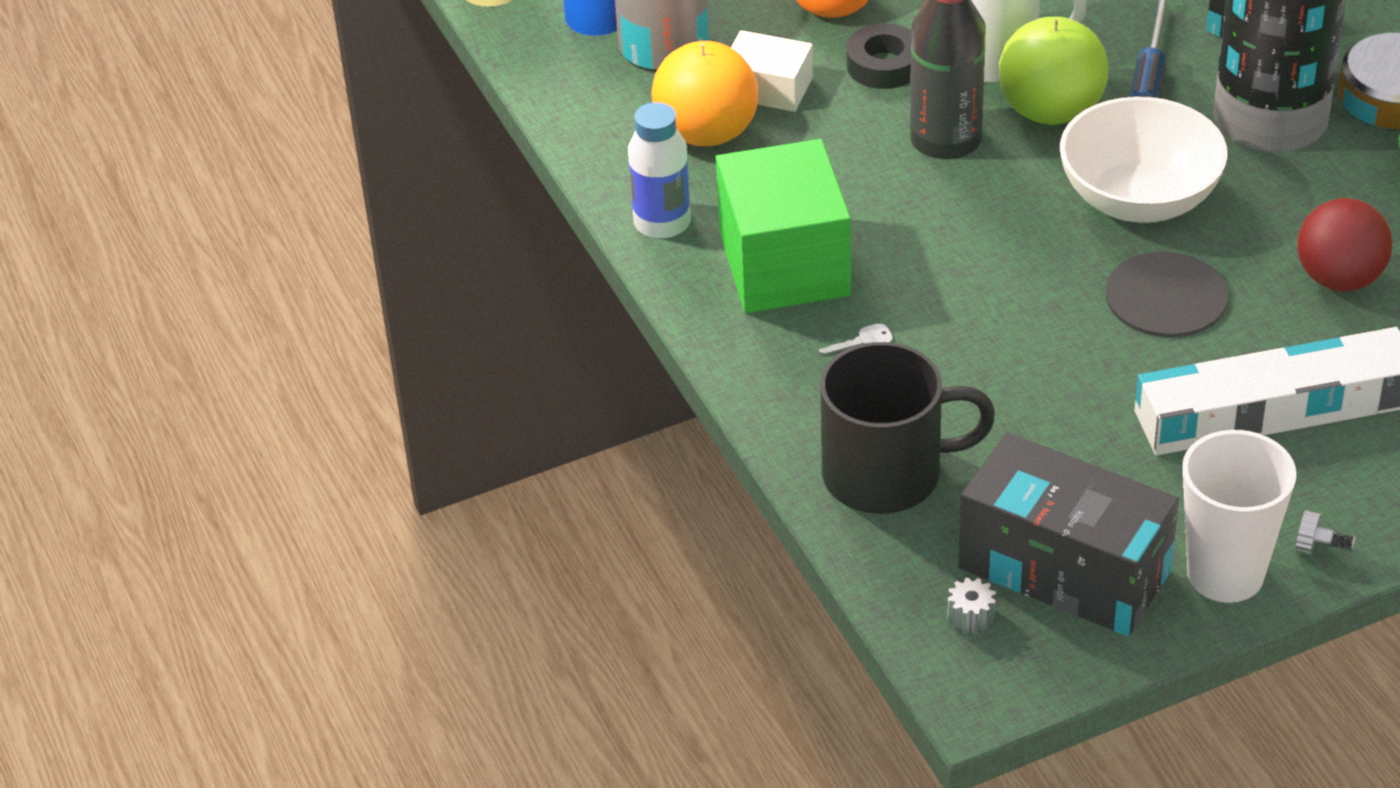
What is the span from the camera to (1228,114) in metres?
2.18

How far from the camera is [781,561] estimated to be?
10.177ft

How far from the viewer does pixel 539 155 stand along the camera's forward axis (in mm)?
2210

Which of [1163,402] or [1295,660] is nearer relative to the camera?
[1163,402]

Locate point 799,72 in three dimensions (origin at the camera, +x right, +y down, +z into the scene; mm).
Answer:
(77, -250, 2221)

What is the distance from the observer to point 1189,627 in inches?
72.57

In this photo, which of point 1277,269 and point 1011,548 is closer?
point 1011,548

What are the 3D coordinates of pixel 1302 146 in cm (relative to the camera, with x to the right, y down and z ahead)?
(46.0, -18.9, 217.7)

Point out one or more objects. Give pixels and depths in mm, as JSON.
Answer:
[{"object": "mug", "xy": [889, 451], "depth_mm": 1883}, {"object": "bolt", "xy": [1320, 535], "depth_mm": 1870}]

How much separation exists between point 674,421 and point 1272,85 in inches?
48.77

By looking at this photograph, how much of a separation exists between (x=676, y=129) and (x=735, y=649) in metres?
1.04

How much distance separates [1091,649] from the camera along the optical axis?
183.4cm

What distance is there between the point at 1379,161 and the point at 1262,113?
0.321ft

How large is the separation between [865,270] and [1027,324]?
0.13 meters

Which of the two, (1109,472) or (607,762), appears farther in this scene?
(607,762)

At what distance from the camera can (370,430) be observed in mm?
3271

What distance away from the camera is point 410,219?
9.471ft

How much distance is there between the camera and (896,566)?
1891 millimetres
